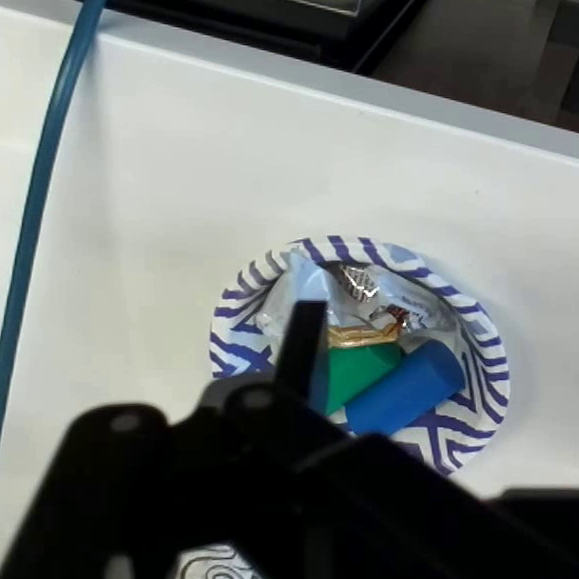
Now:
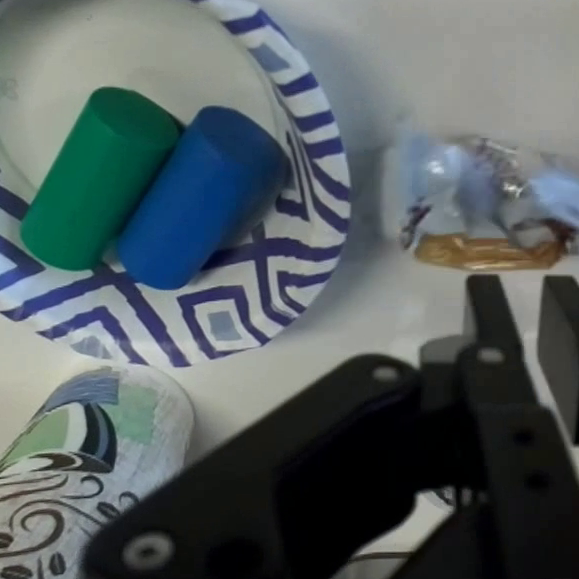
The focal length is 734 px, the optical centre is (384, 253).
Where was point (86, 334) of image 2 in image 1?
hidden
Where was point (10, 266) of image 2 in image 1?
hidden
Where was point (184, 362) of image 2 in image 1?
hidden
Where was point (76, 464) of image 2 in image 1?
hidden
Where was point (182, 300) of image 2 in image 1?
hidden
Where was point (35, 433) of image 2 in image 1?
hidden
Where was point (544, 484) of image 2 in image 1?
on the gripper
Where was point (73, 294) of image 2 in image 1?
hidden
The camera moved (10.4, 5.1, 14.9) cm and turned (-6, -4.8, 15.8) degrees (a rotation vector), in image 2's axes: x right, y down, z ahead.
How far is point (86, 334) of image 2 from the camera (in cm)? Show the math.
Match in image 1: hidden, so can't triangulate
Estimated depth ≈ 25.9 cm
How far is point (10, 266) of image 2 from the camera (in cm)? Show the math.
Match in image 1: hidden, so can't triangulate
Estimated depth ≈ 25.4 cm
